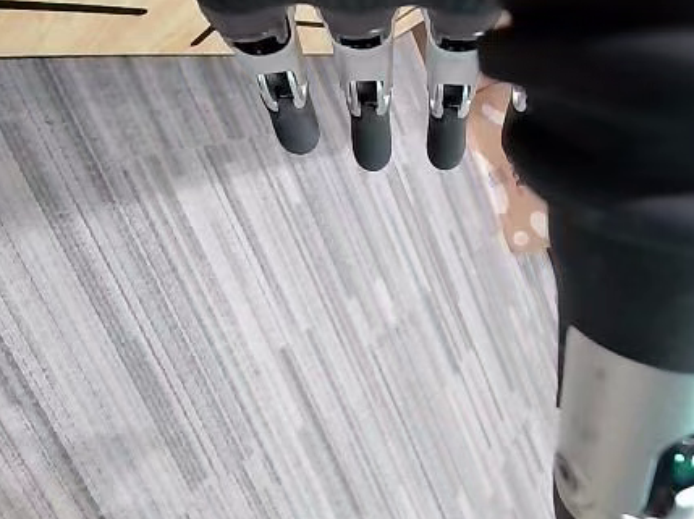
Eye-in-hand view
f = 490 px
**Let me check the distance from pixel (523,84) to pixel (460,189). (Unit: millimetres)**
I get 1323 mm.

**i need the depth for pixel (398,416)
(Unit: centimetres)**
Approximately 99.5 cm.

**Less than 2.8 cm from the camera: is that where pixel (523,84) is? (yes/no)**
No.

